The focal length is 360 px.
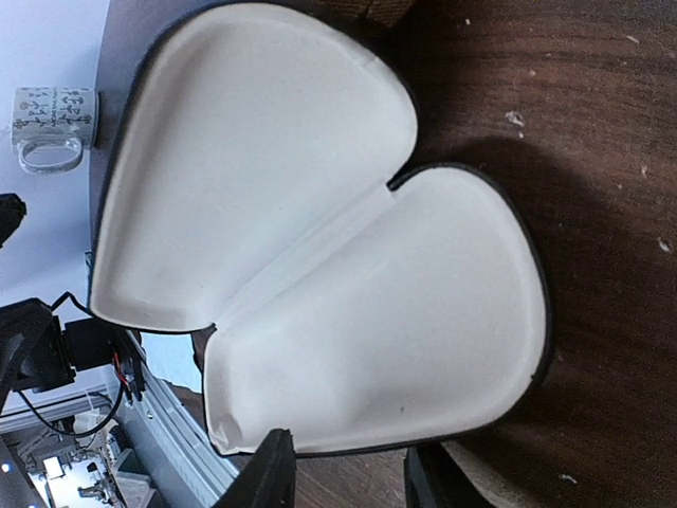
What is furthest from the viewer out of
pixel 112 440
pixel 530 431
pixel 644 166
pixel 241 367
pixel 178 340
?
pixel 112 440

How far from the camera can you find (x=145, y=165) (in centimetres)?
7.5

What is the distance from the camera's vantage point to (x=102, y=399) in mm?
556

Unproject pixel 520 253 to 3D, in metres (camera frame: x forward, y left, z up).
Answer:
(0.066, -0.036, 0.000)

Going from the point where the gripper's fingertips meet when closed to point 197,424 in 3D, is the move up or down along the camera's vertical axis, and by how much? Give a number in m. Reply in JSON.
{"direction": "down", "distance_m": 0.079}

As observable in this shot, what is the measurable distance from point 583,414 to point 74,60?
648 mm

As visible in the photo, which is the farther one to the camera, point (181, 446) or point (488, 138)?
point (181, 446)

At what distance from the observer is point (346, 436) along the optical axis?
0.10 metres

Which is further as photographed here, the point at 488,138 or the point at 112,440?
the point at 112,440

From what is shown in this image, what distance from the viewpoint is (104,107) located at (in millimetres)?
345

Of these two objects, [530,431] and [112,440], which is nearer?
[530,431]

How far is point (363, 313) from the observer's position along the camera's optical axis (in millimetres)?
100

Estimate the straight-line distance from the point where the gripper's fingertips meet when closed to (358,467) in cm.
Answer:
4.6

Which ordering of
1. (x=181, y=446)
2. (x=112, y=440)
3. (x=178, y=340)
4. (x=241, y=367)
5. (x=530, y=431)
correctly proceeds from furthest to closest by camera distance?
(x=112, y=440)
(x=181, y=446)
(x=178, y=340)
(x=241, y=367)
(x=530, y=431)

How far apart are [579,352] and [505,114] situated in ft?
0.20

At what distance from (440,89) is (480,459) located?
0.350 ft

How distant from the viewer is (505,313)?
6.8 centimetres

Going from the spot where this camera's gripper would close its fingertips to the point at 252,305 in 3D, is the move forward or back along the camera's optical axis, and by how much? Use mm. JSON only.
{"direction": "forward", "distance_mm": 45}

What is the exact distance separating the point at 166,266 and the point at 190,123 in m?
0.06

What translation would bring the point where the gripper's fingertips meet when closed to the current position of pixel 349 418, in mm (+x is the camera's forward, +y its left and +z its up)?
(7, 0, 5)

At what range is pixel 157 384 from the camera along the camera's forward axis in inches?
11.60

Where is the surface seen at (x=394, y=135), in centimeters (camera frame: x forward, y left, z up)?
(8.2, -1.2, 2.8)

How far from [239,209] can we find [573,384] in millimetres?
101

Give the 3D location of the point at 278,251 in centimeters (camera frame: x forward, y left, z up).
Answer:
(11.5, 2.1, 0.0)

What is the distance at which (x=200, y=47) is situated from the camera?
5.9cm

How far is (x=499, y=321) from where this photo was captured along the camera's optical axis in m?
0.07

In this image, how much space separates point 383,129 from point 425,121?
0.057ft
